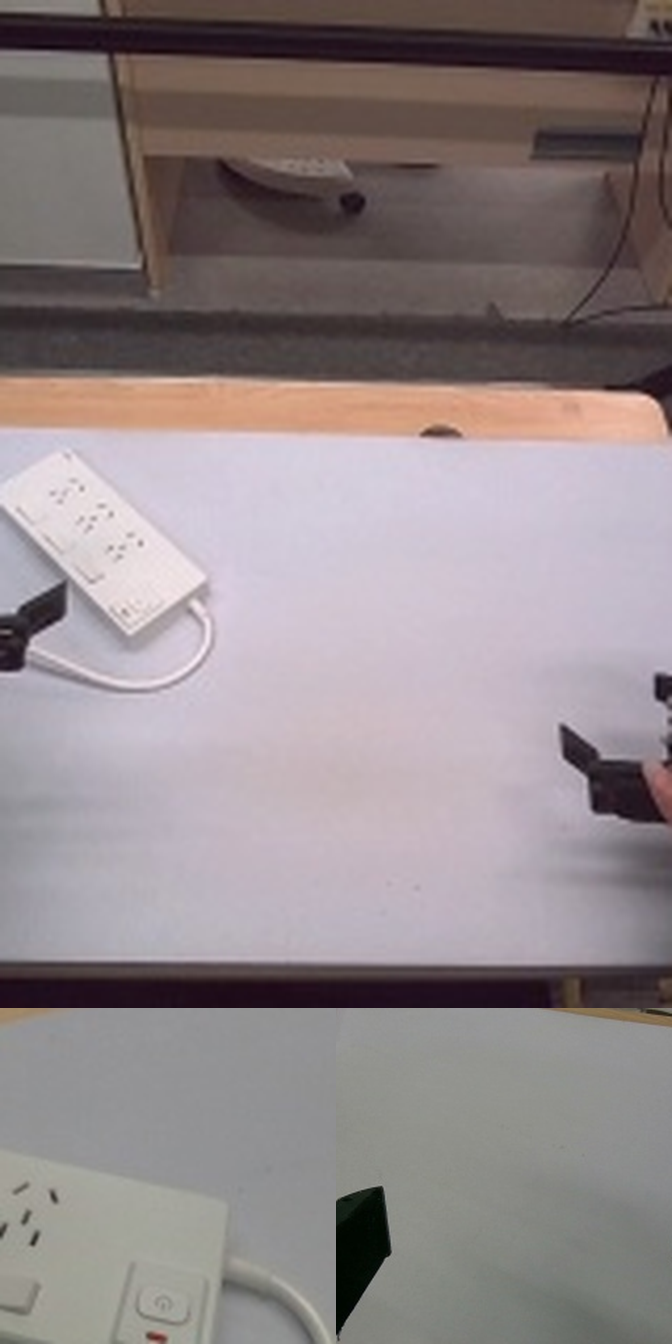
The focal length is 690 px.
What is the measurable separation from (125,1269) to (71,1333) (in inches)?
1.32

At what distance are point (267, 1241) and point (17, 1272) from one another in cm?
11.6

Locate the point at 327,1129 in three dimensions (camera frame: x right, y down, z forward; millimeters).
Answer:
(84, -25, 372)

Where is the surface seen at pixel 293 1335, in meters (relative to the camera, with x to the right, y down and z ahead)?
(0.047, 0.061, 0.271)

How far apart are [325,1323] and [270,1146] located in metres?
0.11

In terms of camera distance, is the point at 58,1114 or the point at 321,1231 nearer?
the point at 321,1231

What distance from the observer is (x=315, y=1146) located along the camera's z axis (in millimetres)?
359

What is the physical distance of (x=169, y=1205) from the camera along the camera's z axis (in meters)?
0.28

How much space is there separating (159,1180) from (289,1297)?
8.4 centimetres

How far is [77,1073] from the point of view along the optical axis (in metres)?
0.38

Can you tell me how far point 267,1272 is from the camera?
27.8 centimetres

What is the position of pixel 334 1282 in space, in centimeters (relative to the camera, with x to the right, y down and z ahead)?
(6.8, 4.3, 29.5)

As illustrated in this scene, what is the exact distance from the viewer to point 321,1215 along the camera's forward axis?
0.32 m

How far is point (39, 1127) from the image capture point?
339mm

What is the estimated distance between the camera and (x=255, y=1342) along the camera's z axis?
0.873 feet

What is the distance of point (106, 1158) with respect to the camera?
1.079 feet

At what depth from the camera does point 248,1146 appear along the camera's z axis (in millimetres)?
352

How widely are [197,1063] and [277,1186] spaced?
10.4cm

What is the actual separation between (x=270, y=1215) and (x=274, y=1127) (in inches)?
2.59
